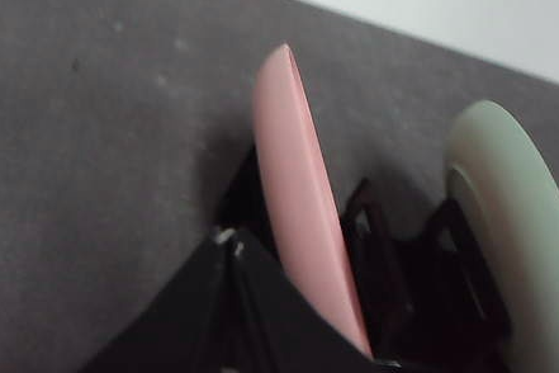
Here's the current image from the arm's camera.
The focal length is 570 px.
For the TCP to aim directly at the green plate @ (530, 249), the required in-plane correction is sixteen centimetres right and ten centimetres down.
Horizontally, the pink plate @ (302, 199) is offset from the gripper to the right.
The camera is separated from the pink plate @ (302, 199) by twenty-five centimetres.
